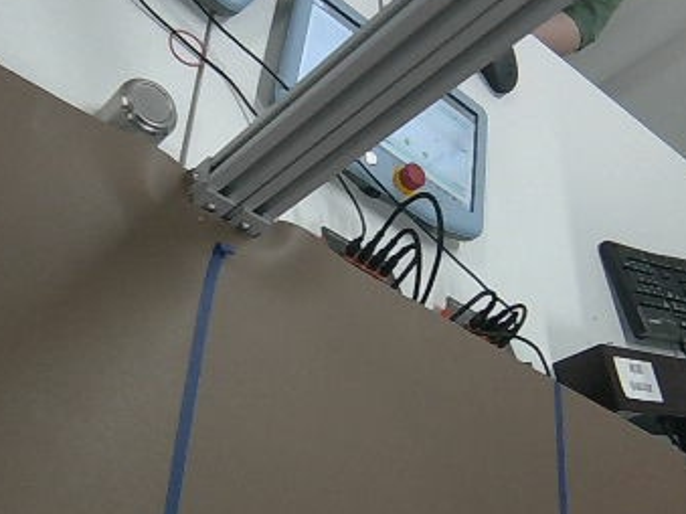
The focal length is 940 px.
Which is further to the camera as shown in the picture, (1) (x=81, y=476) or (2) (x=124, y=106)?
(2) (x=124, y=106)

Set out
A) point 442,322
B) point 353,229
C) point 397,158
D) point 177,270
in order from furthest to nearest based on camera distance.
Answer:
1. point 397,158
2. point 353,229
3. point 442,322
4. point 177,270

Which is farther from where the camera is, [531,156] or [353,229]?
[531,156]

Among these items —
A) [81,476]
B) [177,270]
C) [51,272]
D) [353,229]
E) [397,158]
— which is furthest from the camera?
[397,158]

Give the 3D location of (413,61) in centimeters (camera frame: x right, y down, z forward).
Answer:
(4.2, -11.7, 58.1)

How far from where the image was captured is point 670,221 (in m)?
1.518

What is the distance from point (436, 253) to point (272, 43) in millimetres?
288

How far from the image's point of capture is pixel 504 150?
4.177 ft

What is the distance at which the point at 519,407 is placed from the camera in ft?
2.860

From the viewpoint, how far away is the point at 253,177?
68.2 cm

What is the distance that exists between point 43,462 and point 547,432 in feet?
1.657

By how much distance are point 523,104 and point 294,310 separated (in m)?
0.746

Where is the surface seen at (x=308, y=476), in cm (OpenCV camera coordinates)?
(-2.5, 15.8, 67.0)

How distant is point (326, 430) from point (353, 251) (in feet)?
0.865

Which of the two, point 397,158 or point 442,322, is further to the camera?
point 397,158

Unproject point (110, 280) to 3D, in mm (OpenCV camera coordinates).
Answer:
(-157, 16, 626)

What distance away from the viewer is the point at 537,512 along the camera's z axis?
82.5 centimetres

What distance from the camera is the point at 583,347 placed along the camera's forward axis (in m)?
1.193

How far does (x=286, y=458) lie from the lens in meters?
0.664

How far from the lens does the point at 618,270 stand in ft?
4.239

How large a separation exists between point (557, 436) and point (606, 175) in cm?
64.4

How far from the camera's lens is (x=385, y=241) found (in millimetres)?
1009

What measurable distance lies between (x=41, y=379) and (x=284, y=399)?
0.627 feet
